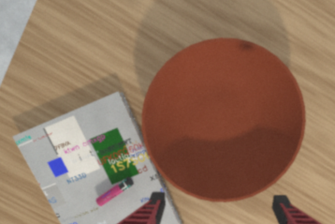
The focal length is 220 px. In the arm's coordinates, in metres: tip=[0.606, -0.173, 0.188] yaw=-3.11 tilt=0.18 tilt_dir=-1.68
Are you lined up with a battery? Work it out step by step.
Battery: at (114, 191)
Spot straight below the gripper: (211, 163)
Error right in the image ≈ -0.104 m
Error up in the image ≈ -0.029 m
Image right, in the arm's axes = (cos(yaw), sin(yaw)) = (cos(-3.11), sin(-3.11)) = (-1.000, -0.032)
Image up, in the arm's axes = (-sin(yaw), cos(yaw)) = (0.032, -1.000)
Move = error right · image right + error up · image up = -0.104 · (-1.000, -0.032) + (-0.029) · (0.032, -1.000) = (0.103, 0.032) m
Goal = tip + move = (0.606, -0.173) + (0.103, 0.032) = (0.709, -0.141) m
Distance to move = √(0.103² + 0.032²) = 0.108 m
Lined up (within 0.02 m)? 0.108 ≥ 0.02, so no
